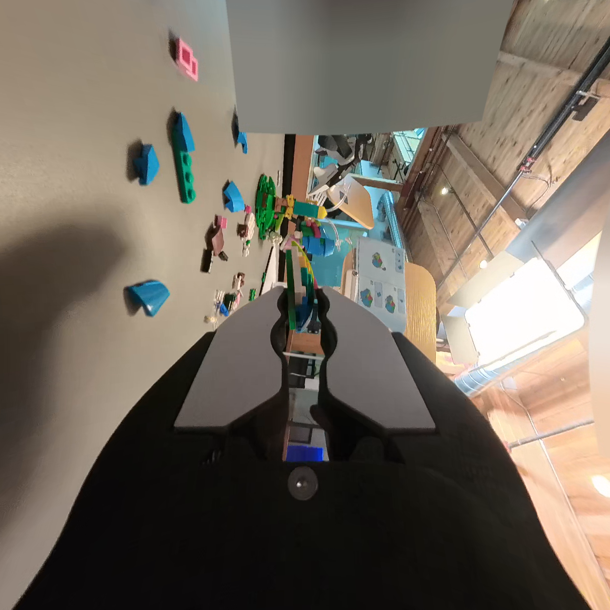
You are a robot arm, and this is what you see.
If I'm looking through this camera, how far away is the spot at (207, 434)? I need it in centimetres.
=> 6.2 centimetres
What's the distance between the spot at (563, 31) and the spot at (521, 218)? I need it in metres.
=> 2.200 metres
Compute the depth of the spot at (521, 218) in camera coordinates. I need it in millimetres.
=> 3047 millimetres
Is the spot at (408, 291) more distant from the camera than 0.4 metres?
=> yes
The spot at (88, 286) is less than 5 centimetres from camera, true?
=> no
